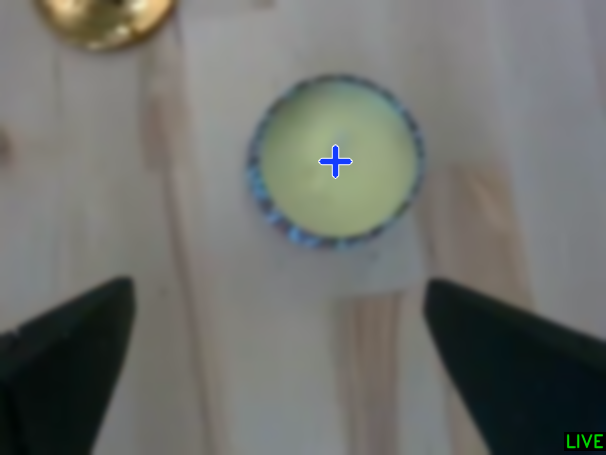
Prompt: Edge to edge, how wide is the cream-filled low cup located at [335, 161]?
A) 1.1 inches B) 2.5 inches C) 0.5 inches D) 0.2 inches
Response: B)

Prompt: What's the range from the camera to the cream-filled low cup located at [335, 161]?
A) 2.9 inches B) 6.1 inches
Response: B)

